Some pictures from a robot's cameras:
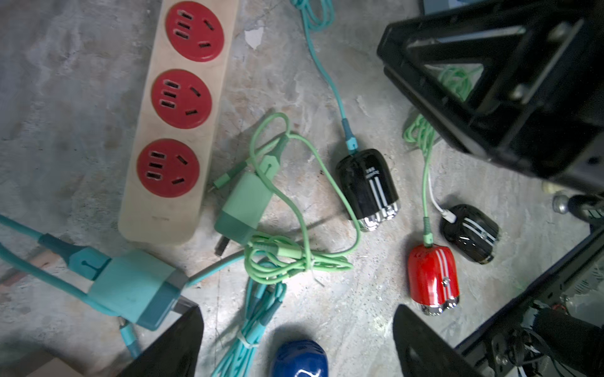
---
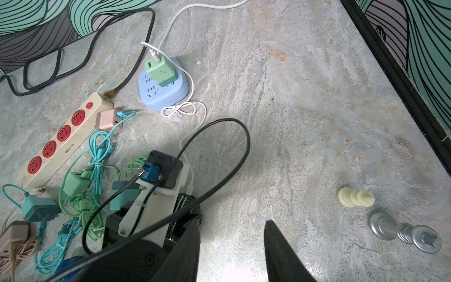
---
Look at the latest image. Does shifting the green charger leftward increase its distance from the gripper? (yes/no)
Yes.

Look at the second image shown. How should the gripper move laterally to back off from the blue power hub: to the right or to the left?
Right.

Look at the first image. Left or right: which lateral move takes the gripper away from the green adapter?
Right.

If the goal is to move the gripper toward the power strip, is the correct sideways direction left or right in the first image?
Left.

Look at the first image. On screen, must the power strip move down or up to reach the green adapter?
Down.

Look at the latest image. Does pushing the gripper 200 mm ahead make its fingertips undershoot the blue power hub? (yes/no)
Yes.

